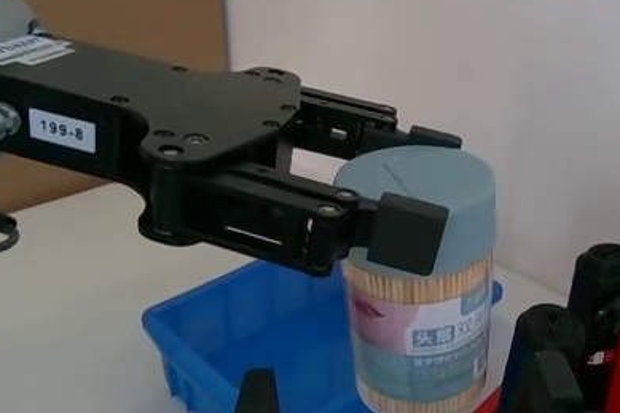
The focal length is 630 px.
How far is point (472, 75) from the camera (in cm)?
63.0
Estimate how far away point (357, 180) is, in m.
0.186
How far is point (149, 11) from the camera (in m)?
0.783
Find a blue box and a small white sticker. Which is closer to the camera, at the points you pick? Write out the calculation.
Blue box: pixel (263, 314), depth ~ 55.4 cm
Small white sticker: pixel (54, 128), depth ~ 17.9 cm
Depths: 17.9 < 55.4
Closer to the camera: small white sticker
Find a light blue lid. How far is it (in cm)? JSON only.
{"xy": [451, 179], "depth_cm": 18.6}
